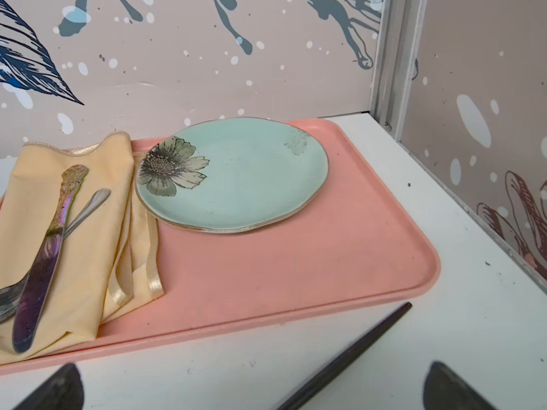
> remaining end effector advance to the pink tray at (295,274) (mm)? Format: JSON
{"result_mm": 147}
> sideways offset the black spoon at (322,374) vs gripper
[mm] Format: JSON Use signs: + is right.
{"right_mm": 41}
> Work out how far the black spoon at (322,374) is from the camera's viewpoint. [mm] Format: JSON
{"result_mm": 205}
